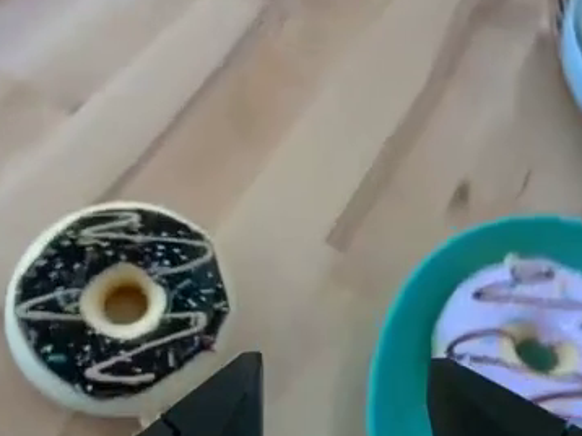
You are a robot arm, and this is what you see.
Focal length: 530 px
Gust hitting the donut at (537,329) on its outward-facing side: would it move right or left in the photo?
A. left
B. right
A. left
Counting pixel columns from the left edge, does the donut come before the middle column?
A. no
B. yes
A. no
